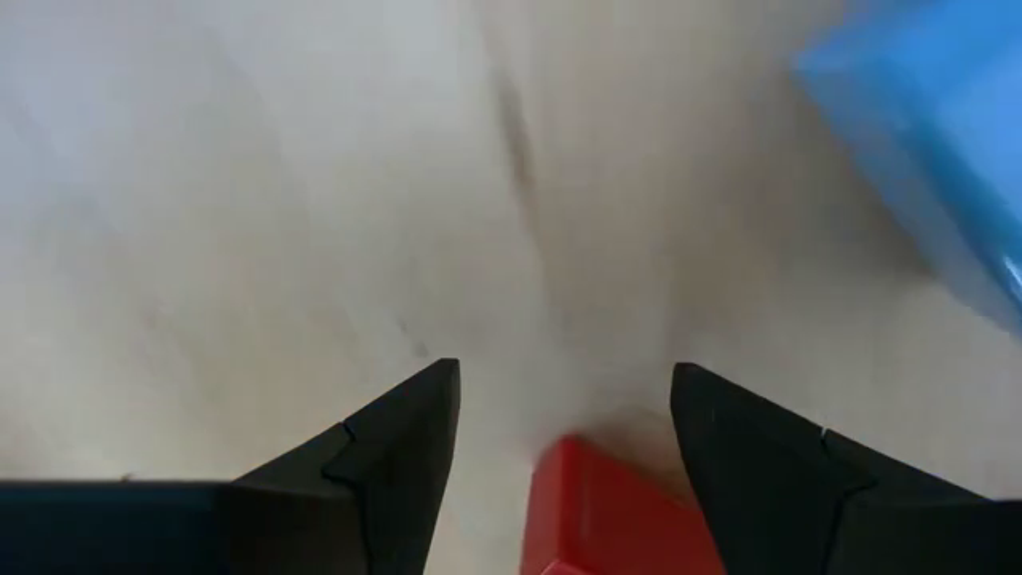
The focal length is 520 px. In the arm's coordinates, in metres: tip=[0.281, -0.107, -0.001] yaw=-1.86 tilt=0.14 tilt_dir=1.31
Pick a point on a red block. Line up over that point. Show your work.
Red block: at (609, 527)
Where the gripper would land: (565, 365)
Offset right in the picture ~ 0.010 m
Offset up in the picture ~ -0.026 m
Picture right, in the arm's axes = (cos(yaw), sin(yaw)) = (cos(-1.86), sin(-1.86)) = (-0.285, -0.958)
Picture up, in the arm's axes = (-sin(yaw), cos(yaw)) = (0.958, -0.285)
Move = offset right * picture right + offset up * picture up = 0.010 * (-0.285, -0.958) + (-0.026) * (0.958, -0.285) = (-0.028, -0.002) m
New position = tip + move = (0.281, -0.107) + (-0.028, -0.002) = (0.253, -0.109) m
Distance to move = sqrt((-0.028)**2 + (-0.002)**2) = 0.028 m
Already lined up (within 0.02 m)? 0.028 >= 0.02, so no
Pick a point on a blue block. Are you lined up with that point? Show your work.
Blue block: at (911, 77)
Where the gripper would land: (565, 365)
Offset right in the picture ~ 0.046 m
Offset up in the picture ~ 0.060 m
Picture right, in the arm's axes = (cos(yaw), sin(yaw)) = (cos(-1.86), sin(-1.86)) = (-0.285, -0.958)
Picture up, in the arm's axes = (-sin(yaw), cos(yaw)) = (0.958, -0.285)
Move = offset right * picture right + offset up * picture up = 0.046 * (-0.285, -0.958) + 0.060 * (0.958, -0.285) = (0.044, -0.061) m
New position = tip + move = (0.281, -0.107) + (0.044, -0.061) = (0.325, -0.168) m
Distance to move = sqrt(0.044**2 + (-0.061)**2) = 0.075 m
Lined up (within 0.02 m)? 0.075 >= 0.02, so no
